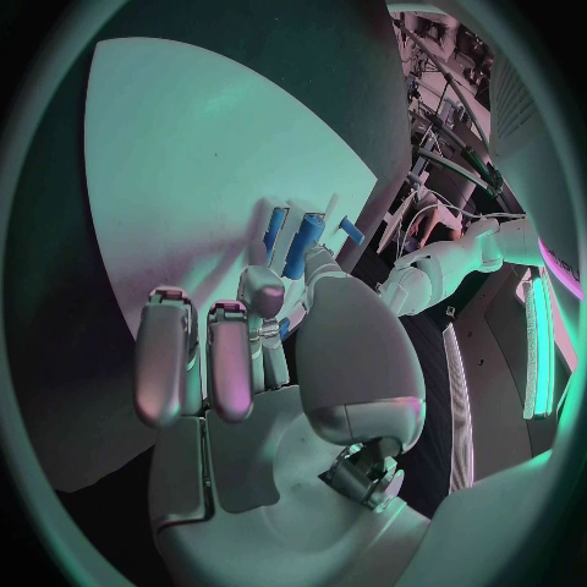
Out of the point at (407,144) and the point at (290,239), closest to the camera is the point at (290,239).
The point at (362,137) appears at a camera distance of 16.1 cm.
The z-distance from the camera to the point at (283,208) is 12.4 cm.
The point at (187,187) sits 7.4 cm from the camera.
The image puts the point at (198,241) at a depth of 10.0 cm.
